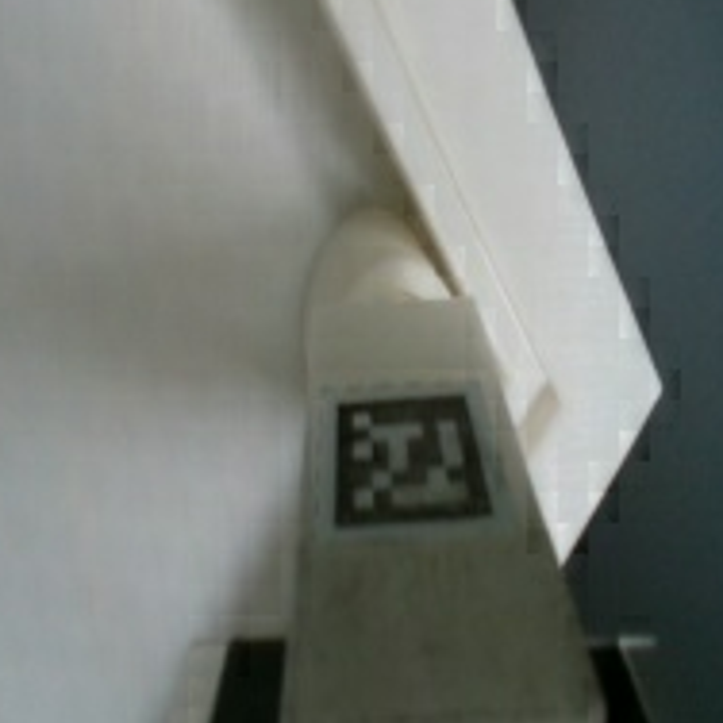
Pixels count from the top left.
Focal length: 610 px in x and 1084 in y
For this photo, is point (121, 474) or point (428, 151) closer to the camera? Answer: point (428, 151)
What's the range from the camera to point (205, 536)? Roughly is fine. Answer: about 6 in
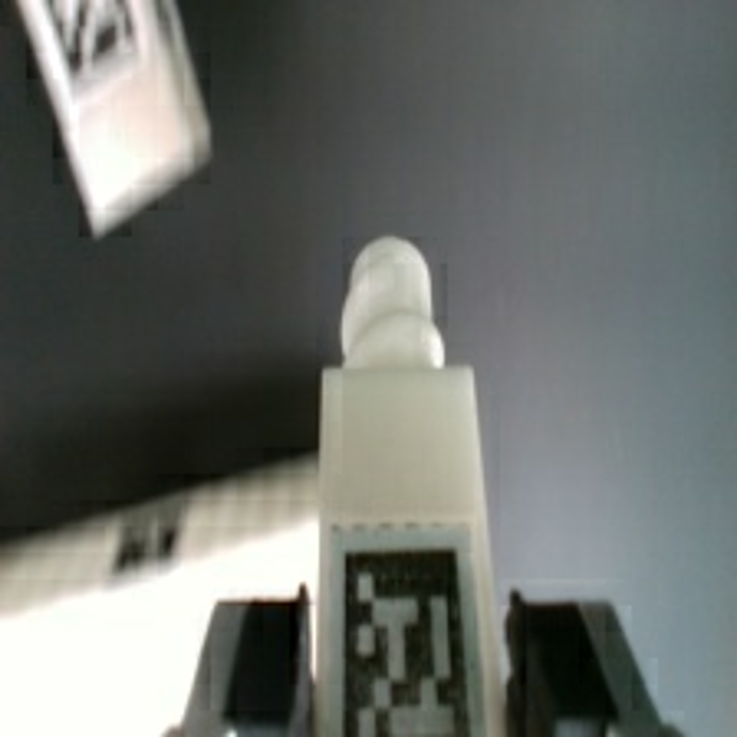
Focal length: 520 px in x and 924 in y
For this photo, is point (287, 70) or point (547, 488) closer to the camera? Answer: point (287, 70)
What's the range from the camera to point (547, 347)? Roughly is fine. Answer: about 8 in
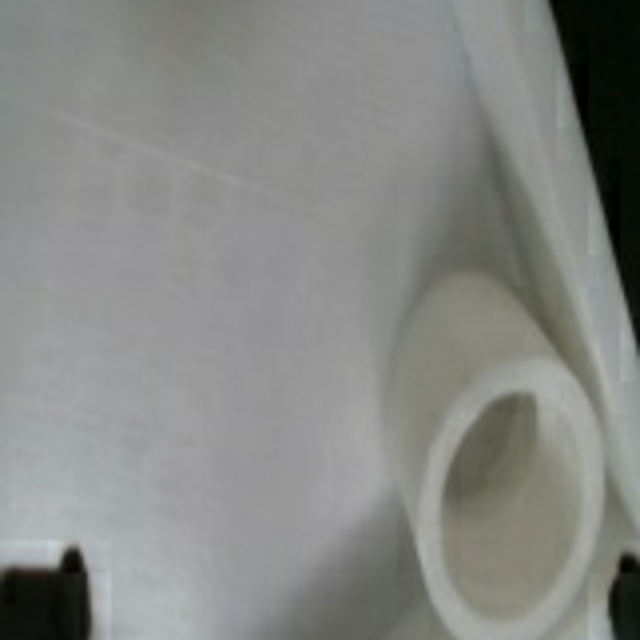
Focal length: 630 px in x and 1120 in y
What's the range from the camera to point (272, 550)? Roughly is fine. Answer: about 5 in
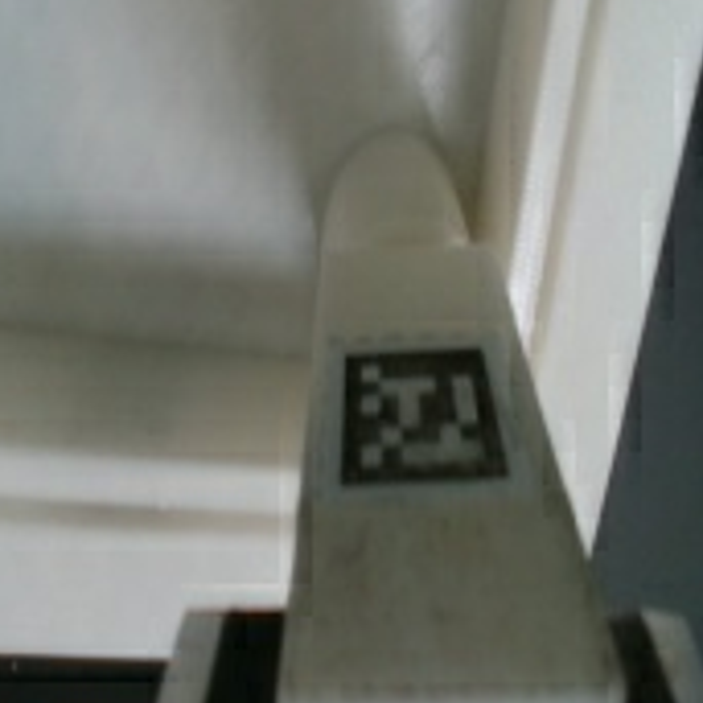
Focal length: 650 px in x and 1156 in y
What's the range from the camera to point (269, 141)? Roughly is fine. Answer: about 6 in
